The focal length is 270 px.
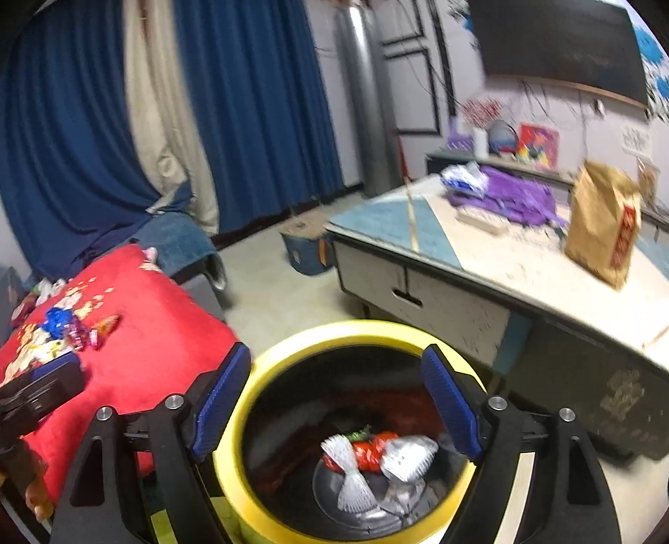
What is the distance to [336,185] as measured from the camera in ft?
7.59

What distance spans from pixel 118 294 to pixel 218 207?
1.64 meters

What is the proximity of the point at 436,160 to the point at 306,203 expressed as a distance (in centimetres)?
117.2

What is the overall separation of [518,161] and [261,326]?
181.6cm

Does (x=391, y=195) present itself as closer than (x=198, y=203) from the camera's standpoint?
Yes

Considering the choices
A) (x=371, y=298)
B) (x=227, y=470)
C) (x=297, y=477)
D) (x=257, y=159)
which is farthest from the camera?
(x=257, y=159)

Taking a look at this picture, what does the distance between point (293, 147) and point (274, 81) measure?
0.59 metres

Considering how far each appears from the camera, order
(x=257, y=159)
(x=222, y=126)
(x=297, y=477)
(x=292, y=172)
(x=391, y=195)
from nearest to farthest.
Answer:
(x=297, y=477) → (x=391, y=195) → (x=222, y=126) → (x=257, y=159) → (x=292, y=172)

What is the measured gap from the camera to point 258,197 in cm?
197.7

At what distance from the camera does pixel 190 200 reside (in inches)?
59.37

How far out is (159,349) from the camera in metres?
0.25

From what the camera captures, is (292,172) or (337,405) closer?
(337,405)

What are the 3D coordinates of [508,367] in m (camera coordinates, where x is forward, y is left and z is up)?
(0.522, -0.425, -0.231)

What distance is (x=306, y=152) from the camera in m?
2.08

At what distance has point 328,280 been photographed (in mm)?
1369

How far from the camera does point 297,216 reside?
7.545 feet

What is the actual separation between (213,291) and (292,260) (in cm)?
51.2

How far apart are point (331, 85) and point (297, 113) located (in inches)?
17.98

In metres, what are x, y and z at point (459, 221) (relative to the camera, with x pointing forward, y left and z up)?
(0.722, -0.366, 0.149)

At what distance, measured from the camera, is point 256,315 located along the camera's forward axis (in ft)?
4.01

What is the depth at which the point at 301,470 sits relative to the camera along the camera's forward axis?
0.36 metres

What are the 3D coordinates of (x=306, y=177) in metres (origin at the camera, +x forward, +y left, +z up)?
(2.179, 0.234, 0.802)

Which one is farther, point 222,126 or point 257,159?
point 257,159
